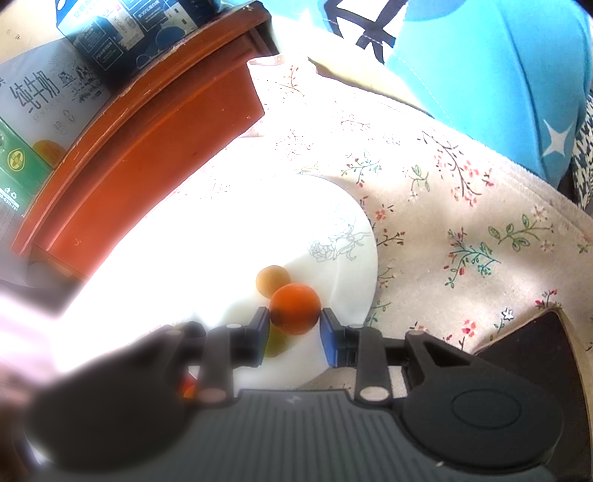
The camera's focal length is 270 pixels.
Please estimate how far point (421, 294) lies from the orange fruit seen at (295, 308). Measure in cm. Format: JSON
{"value_cm": 9.4}
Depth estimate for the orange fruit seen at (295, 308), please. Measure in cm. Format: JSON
{"value_cm": 13.8}
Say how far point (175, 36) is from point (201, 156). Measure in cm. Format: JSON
{"value_cm": 26.0}
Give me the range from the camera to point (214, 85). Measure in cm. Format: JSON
{"value_cm": 28.0}
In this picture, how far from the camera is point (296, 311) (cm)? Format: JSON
{"value_cm": 13.7}
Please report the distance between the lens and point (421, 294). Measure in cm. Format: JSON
{"value_cm": 17.4}
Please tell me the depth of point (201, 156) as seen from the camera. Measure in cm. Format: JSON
{"value_cm": 34.4}
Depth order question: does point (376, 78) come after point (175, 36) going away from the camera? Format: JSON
{"value": false}
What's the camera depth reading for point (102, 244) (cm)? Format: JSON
{"value_cm": 35.8}
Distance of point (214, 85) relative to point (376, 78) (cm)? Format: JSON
{"value_cm": 21.4}
